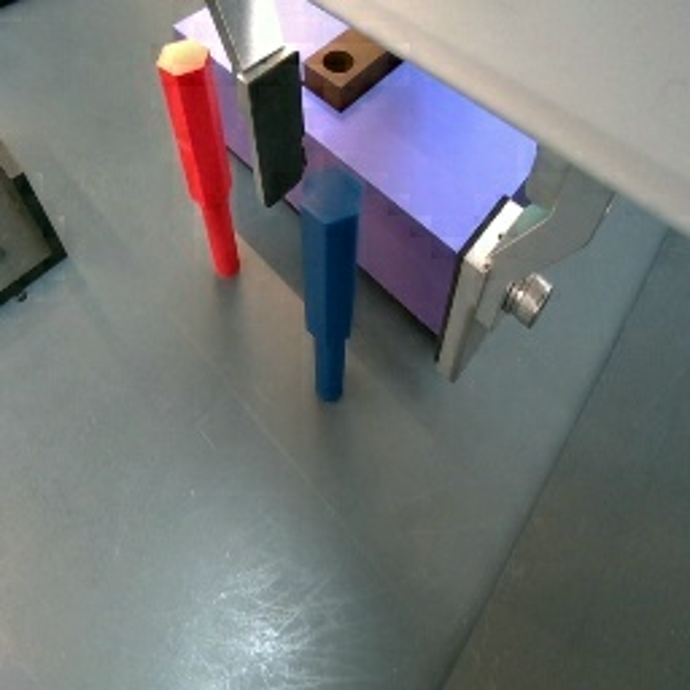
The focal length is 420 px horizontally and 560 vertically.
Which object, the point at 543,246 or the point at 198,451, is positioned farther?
the point at 198,451

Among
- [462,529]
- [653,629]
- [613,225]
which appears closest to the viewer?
[653,629]

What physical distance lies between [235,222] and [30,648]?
0.20 metres

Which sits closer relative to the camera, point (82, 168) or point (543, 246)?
point (543, 246)

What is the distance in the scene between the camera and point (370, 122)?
237 mm

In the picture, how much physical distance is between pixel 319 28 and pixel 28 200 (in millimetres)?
194

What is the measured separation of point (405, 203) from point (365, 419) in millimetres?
84

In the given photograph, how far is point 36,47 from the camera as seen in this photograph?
1.189 feet

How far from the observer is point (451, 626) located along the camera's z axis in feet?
0.58

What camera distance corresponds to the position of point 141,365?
22.9 cm

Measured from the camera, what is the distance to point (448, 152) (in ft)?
0.74

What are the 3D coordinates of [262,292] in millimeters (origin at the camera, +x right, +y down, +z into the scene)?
(-45, -23, 252)

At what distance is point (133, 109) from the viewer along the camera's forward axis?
32.7 centimetres

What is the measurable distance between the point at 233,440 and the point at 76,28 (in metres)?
0.35

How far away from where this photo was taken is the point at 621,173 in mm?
61

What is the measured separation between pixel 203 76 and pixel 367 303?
0.408 ft

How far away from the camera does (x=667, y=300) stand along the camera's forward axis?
23.1 centimetres

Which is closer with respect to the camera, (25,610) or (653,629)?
(653,629)

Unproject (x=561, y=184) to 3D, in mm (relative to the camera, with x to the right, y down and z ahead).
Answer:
(47, -25, 87)

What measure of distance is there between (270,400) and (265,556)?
2.36 inches

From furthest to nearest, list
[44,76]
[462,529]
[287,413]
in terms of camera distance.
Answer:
[44,76] → [287,413] → [462,529]

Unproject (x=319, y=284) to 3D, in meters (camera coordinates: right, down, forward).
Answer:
(-0.007, -0.017, 0.160)

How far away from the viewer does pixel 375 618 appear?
179mm
